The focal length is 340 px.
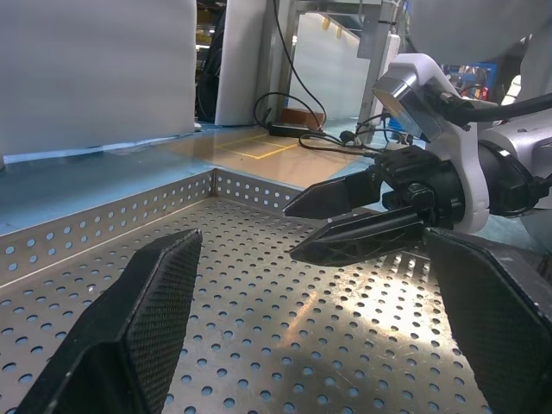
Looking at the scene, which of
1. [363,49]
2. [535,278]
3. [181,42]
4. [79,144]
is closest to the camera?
[535,278]

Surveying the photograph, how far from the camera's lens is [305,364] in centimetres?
21.7

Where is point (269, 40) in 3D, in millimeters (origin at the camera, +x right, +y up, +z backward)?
(-18, 472, -929)

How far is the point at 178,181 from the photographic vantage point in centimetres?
40.4

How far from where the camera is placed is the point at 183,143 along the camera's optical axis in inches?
28.89

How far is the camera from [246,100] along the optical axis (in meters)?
0.970

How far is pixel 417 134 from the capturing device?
21.4 cm

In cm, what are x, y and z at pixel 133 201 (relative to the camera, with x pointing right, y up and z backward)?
(-14.6, 1.0, -34.5)

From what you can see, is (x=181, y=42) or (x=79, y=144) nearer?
(x=79, y=144)

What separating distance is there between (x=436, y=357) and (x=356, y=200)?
0.407ft

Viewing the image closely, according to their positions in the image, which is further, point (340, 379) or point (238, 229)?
point (238, 229)

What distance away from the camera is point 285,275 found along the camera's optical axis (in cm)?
30.7

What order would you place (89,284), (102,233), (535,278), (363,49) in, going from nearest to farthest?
(535,278), (89,284), (102,233), (363,49)

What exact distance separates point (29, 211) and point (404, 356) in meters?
0.380

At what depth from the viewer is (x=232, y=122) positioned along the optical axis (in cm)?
96.5

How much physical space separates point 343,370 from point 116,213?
24.9 cm

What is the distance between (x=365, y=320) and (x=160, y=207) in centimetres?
24.6

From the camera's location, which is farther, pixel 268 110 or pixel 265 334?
pixel 268 110

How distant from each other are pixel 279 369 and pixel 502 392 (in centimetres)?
16.0

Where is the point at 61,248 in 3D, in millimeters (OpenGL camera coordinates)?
(-178, -31, -279)

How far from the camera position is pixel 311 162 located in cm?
70.8

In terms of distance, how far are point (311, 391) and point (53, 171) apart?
468mm

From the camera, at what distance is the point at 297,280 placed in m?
0.303
